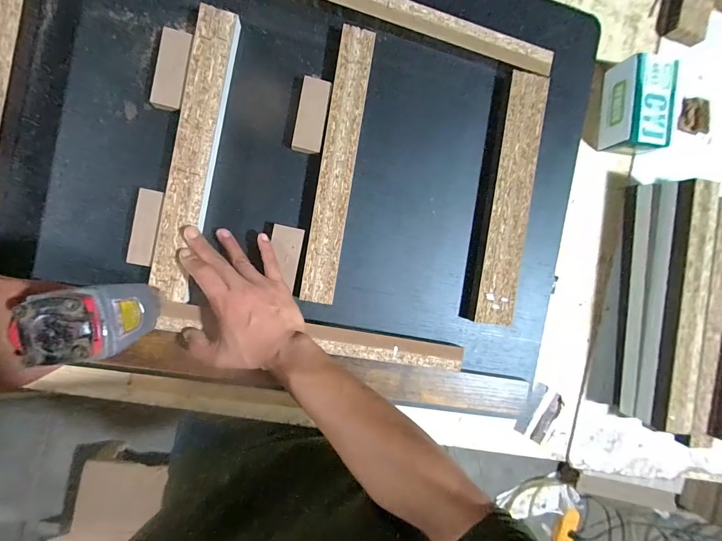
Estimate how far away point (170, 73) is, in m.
0.362
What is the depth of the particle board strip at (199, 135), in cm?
38.1
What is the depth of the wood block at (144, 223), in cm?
37.3
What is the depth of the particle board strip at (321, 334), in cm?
40.3
